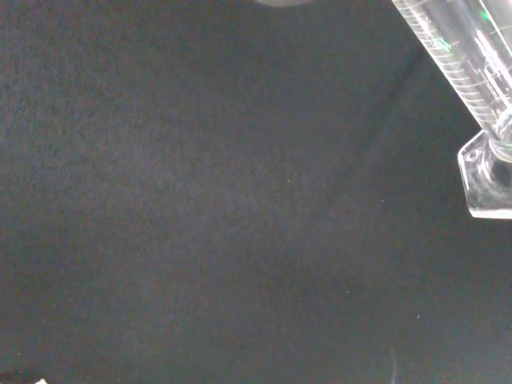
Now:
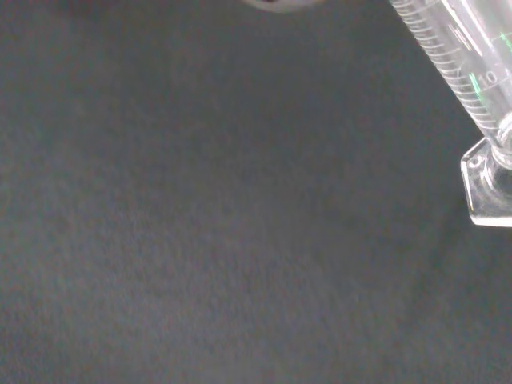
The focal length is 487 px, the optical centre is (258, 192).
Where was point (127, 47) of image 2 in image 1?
out of view
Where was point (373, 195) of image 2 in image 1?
[314, 91]
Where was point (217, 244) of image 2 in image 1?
[165, 134]
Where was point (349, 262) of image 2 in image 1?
[287, 151]
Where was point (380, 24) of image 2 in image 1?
out of view
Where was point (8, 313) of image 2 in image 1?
out of view
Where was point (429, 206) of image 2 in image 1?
[361, 103]
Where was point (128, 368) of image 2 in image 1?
[76, 248]
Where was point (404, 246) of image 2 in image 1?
[335, 138]
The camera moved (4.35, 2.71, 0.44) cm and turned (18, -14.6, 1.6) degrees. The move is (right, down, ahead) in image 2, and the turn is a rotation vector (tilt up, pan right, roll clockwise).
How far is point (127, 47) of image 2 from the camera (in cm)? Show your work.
Same point in image 1: out of view, so can't triangulate
Depth by eye: about 27.0 cm
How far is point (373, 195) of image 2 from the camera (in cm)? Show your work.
Same point in image 1: (314, 91)
Lens distortion: small
With the camera's turn undone = (314, 91) rotated by (-18, 14.6, -1.6) degrees = (445, 242)
Parallax in x = 445 - 373 = 72 px
Pixels from centre = 445 - 258 = 187 px
Depth = (focal length * move right - pixels from centre * move ahead) / parallax = (487 * 4.35 - 187 * 0.44) / 72 = (2118.45 - 82.28) / 72 = 2036.17 / 72 = 28.3 cm
